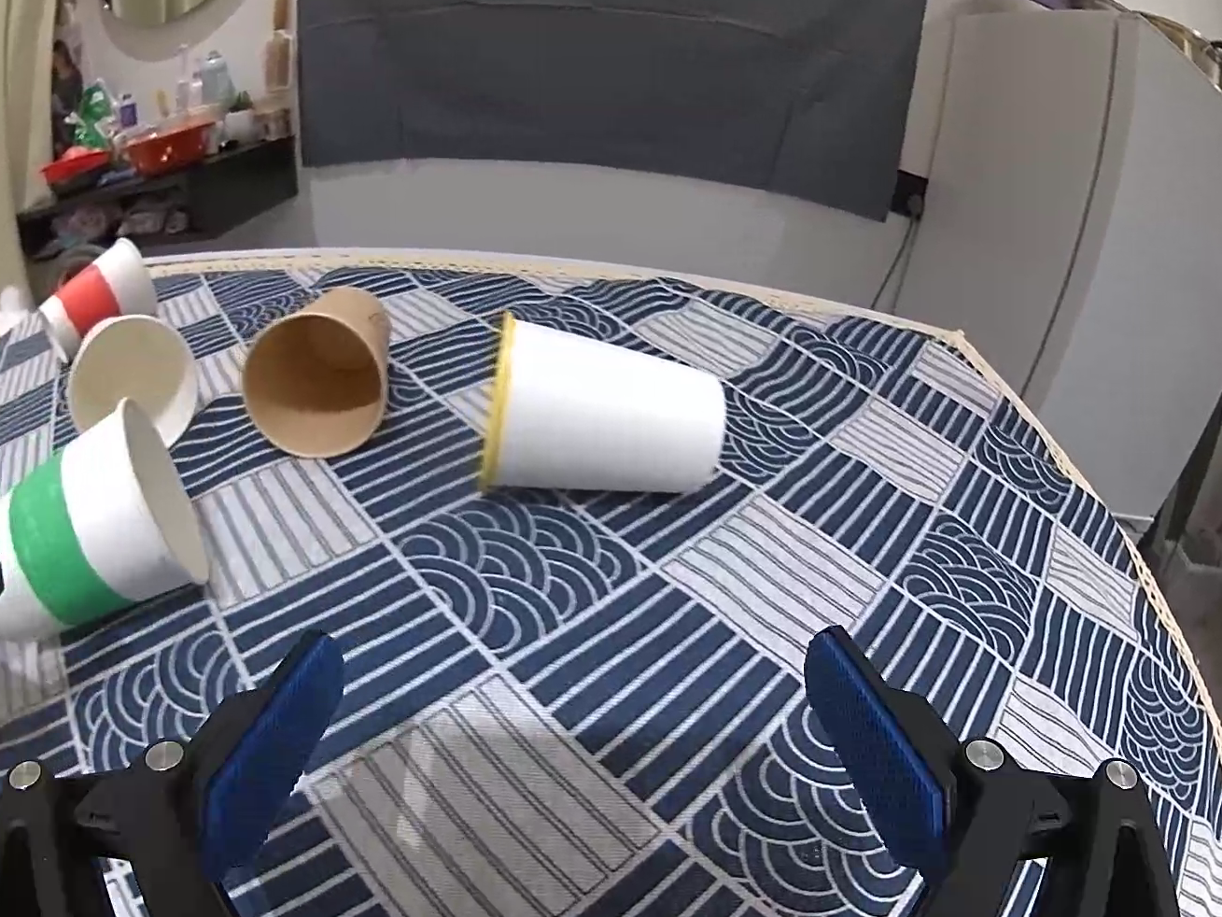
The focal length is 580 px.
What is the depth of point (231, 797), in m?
0.061
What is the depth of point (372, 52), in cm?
80.7
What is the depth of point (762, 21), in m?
0.710
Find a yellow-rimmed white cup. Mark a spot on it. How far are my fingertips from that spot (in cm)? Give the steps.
Where the fingertips would meet: at (572, 631), depth ≈ 12.9 cm
Yellow-rimmed white cup: at (602, 416), depth ≈ 20.9 cm
Ahead = object depth - fingertip depth = 20.9 - 12.9 = 8.0 cm
Right of the fingertips ≈ 1.2 cm
Down from the fingertips ≈ -5.7 cm
Distance = sqrt(ahead^2 + right^2 + down^2) = sqrt(8.0^2 + 1.2^2 + (-5.7)^2) = 9.9 cm
